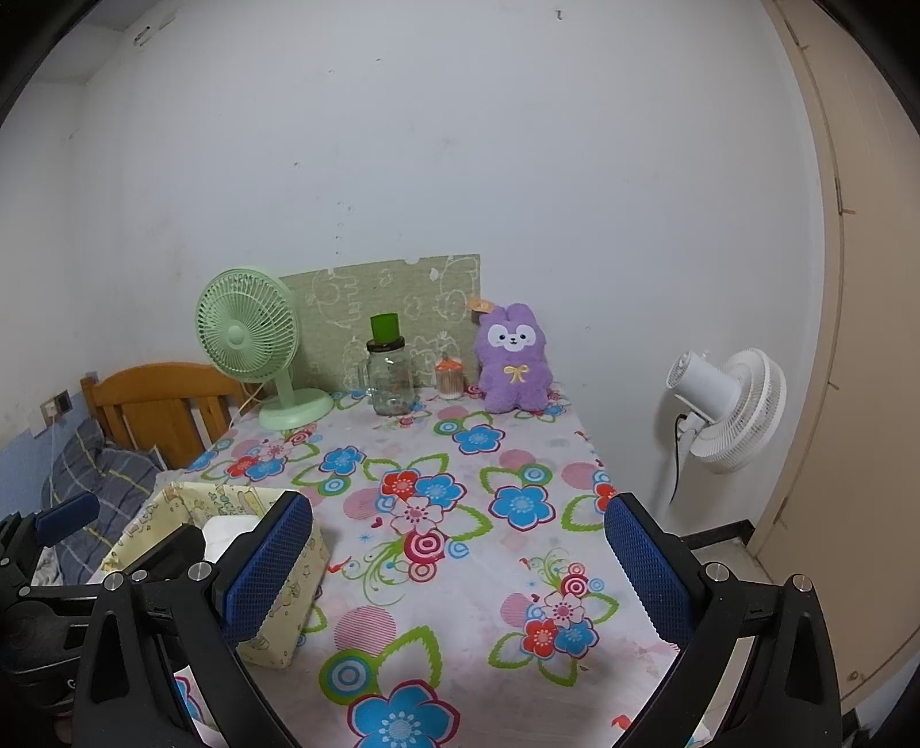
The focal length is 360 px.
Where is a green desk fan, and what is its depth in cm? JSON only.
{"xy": [247, 328], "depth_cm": 51.7}
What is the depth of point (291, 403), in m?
0.691
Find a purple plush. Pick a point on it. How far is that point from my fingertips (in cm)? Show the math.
Where the fingertips would meet: at (460, 492), depth ≈ 12.9 cm
Purple plush: at (516, 377), depth ≈ 62.9 cm
Ahead = object depth - fingertip depth = 62.9 - 12.9 = 50.0 cm
Right of the fingertips ≈ 10.4 cm
Down from the fingertips ≈ -6.6 cm
Distance = sqrt(ahead^2 + right^2 + down^2) = sqrt(50.0^2 + 10.4^2 + (-6.6)^2) = 51.5 cm
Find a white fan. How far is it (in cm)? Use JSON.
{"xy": [736, 401], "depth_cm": 56.0}
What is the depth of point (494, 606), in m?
0.285
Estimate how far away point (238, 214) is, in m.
0.641
